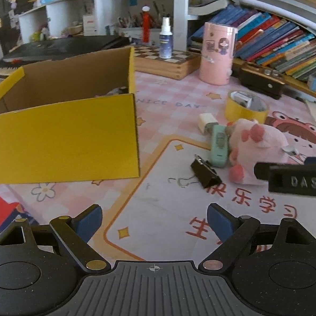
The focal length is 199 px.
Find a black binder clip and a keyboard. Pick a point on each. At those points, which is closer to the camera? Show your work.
Black binder clip: at (204, 174), depth ≈ 24.8 cm
Keyboard: at (48, 53), depth ≈ 70.4 cm
Compare the depths: 24.8 < 70.4
Closer to the camera: black binder clip
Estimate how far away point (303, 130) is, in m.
0.36
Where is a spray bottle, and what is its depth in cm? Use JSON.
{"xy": [164, 38], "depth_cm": 45.4}
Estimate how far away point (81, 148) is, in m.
0.21
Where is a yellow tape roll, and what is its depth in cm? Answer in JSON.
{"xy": [245, 108], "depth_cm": 32.1}
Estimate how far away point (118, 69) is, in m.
0.35
